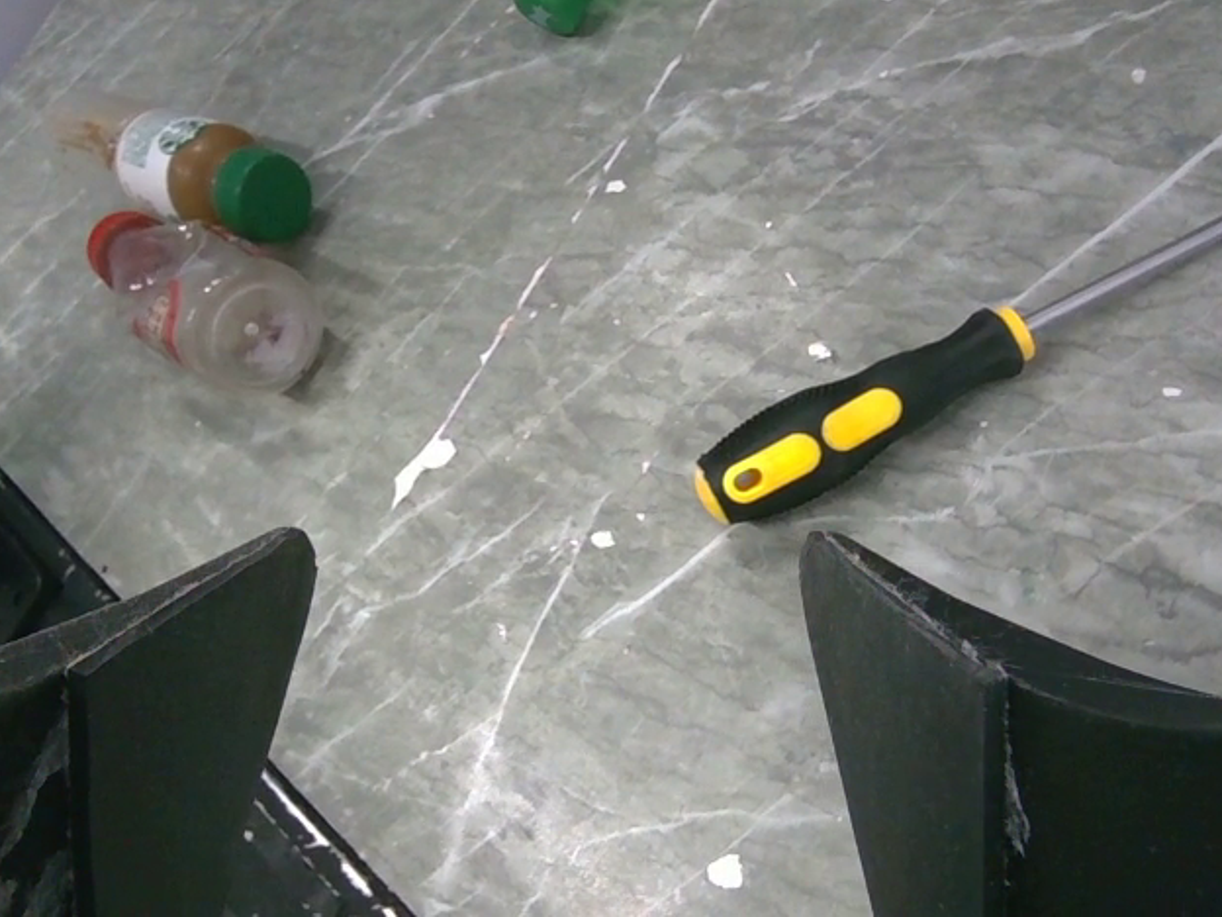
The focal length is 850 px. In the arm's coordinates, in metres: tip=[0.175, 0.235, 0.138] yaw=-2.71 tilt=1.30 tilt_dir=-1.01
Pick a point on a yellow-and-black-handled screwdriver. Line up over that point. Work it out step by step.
Yellow-and-black-handled screwdriver: at (813, 437)
Spot straight below the gripper: (749, 655)
Gap right in the picture ≈ 0.030 m
Gap up in the picture ≈ 0.054 m
Picture right, in the arm's axes = (cos(yaw), sin(yaw)) = (cos(-2.71), sin(-2.71)) = (-0.908, -0.418)
Picture up, in the arm's axes = (-sin(yaw), cos(yaw)) = (0.418, -0.908)
Move = gap right × picture right + gap up × picture up = 0.030 × (-0.908, -0.418) + 0.054 × (0.418, -0.908) = (-0.005, -0.062) m
New position = tip + move = (0.175, 0.235) + (-0.005, -0.062) = (0.170, 0.173) m
Distance to move = √((-0.005)² + (-0.062)²) = 0.062 m
Lined up before the move (within 0.02 m)? 0.062 ≥ 0.02, so no
